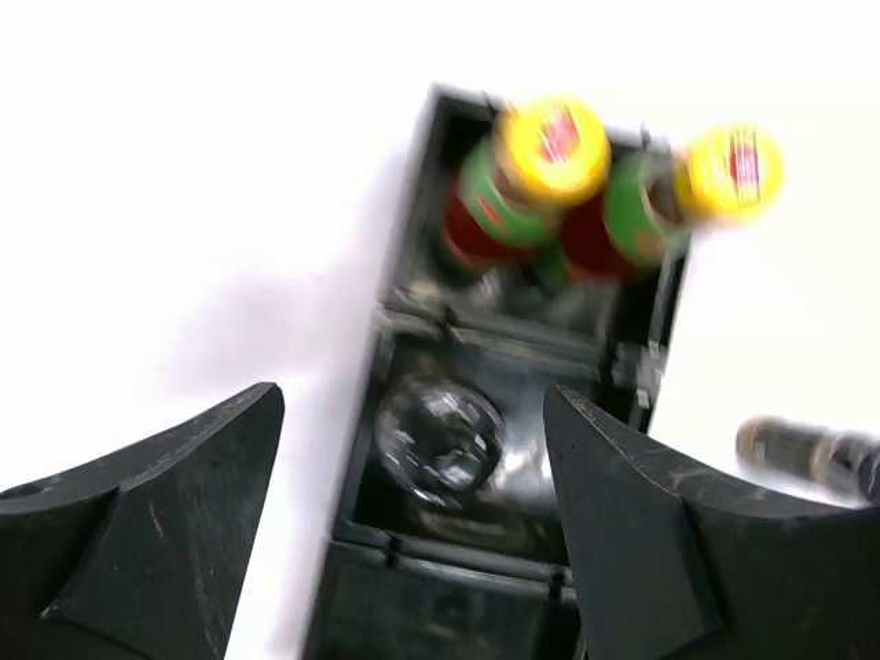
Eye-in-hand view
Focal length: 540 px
Give the along-axis distance from the fingertip plane to the black tray near (602, 351). Use inches. Round it.
about 4 inches
teleop check: sideways distance from claw to the black tray near (602, 351)? Use inches. Round it.
4 inches to the right
